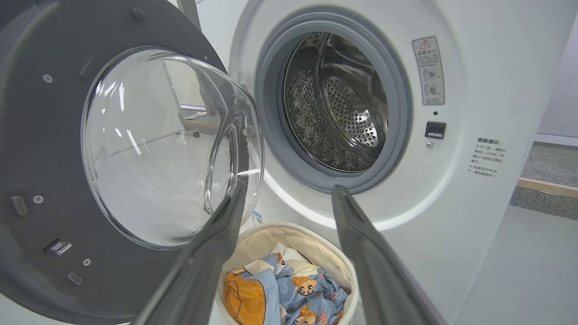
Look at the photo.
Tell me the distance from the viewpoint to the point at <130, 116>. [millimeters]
242mm
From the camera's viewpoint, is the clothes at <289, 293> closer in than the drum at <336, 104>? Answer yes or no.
yes
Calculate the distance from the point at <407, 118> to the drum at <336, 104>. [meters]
0.456m
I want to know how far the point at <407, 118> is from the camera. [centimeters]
30.7cm
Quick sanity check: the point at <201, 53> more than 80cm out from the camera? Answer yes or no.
no
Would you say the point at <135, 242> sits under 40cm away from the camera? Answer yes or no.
yes
